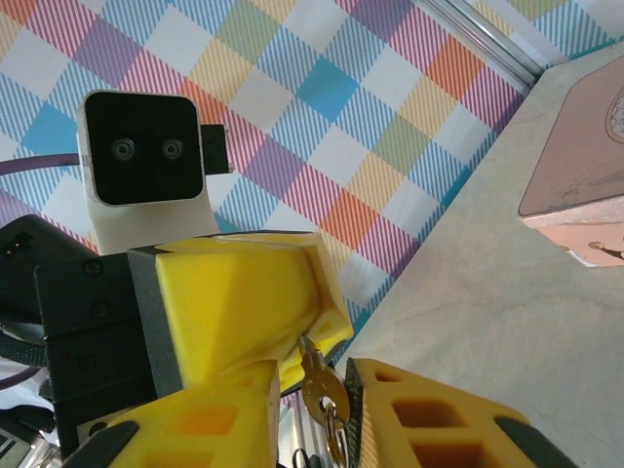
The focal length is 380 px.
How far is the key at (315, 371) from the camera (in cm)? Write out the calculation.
Real span ≈ 2.2 cm
Opposite edges: (301, 336), (338, 429)
Span in pixels = sqrt((338 - 301)^2 + (429 - 336)^2) = 100 px
Depth = focal length * real span / span in pixels = 380 * 2.2 / 100 = 8.4 cm
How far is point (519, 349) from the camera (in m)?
0.37
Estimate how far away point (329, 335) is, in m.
0.10
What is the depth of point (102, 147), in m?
0.14
